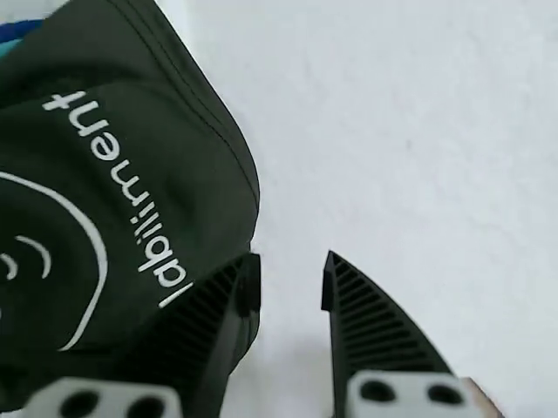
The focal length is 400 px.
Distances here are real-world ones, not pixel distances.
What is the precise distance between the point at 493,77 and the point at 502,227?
8.6 cm

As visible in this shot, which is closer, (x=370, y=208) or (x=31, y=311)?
(x=31, y=311)

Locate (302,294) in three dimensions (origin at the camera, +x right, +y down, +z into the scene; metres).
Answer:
(0.021, 0.058, 0.255)

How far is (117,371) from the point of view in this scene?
0.082 metres

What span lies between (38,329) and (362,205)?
0.175 metres

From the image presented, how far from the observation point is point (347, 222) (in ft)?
0.788

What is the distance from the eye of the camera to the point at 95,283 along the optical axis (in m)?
0.173

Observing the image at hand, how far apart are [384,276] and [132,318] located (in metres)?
0.149

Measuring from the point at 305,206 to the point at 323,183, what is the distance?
0.70 inches

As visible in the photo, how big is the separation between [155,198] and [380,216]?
0.428ft

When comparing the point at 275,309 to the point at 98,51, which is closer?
the point at 98,51

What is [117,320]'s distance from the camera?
0.614 feet

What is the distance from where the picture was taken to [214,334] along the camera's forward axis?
9.4 centimetres

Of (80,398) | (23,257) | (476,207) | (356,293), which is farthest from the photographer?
(476,207)

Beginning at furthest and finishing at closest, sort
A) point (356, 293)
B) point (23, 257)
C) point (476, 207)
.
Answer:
1. point (476, 207)
2. point (23, 257)
3. point (356, 293)

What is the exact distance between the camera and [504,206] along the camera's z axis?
0.755 feet

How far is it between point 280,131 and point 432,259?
12.0cm

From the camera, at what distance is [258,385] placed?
0.275 m

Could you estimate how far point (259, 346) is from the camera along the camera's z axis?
0.267m

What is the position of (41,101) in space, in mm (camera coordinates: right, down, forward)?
(-92, -41, 160)

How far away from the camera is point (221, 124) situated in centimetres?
21.8

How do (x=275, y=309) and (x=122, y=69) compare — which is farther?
(x=275, y=309)

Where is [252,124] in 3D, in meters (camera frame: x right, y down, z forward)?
(-0.010, -0.046, 0.230)
